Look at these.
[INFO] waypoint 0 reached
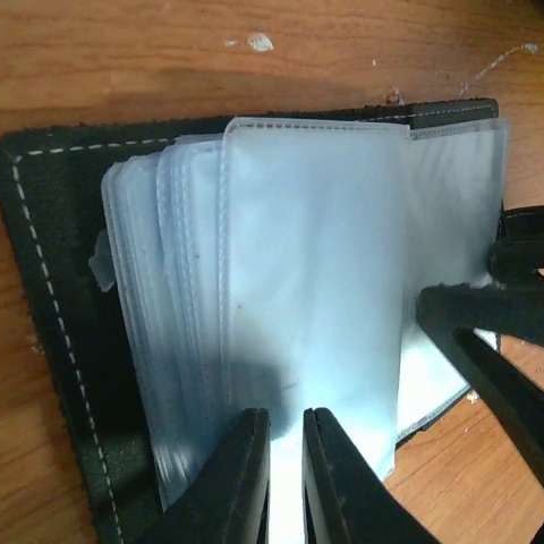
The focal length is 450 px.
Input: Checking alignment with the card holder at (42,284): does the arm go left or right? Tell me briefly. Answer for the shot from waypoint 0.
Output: Left for the card holder at (42,284).
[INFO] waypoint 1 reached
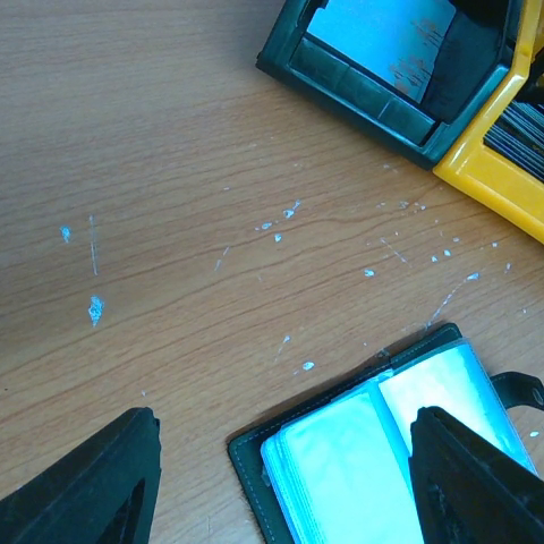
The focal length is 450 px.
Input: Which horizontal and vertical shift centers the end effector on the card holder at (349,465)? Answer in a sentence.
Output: Move the gripper 33 mm right and 102 mm down.
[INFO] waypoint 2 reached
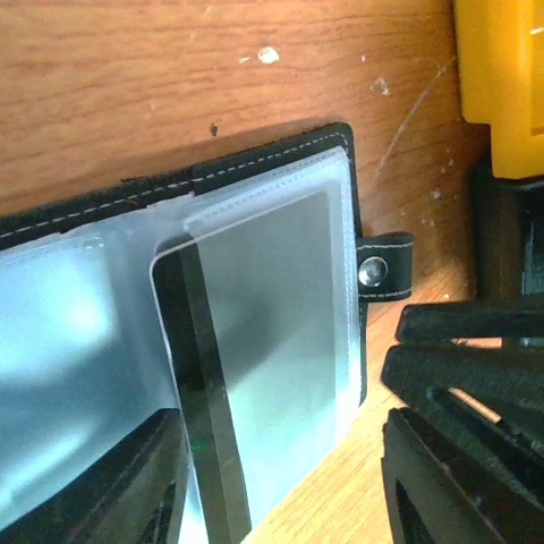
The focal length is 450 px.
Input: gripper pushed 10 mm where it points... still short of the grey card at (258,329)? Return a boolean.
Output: True
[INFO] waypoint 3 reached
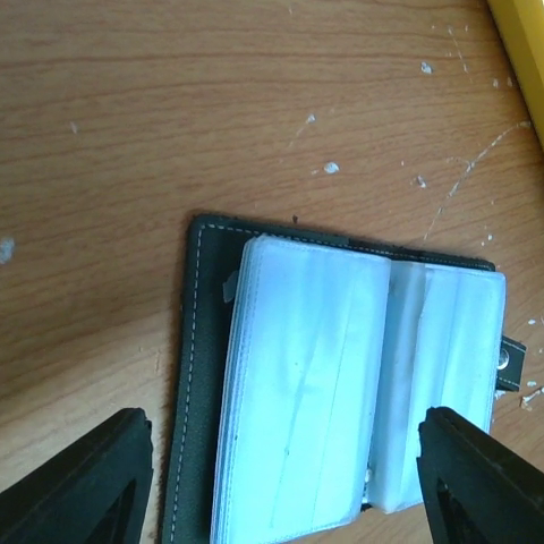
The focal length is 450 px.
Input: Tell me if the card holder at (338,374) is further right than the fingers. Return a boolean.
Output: True
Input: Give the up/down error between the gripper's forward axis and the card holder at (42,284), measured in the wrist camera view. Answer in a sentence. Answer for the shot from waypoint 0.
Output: I'd say 40 mm up.
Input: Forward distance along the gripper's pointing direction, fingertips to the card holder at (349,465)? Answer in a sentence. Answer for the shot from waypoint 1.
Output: The card holder at (349,465) is 84 mm ahead.
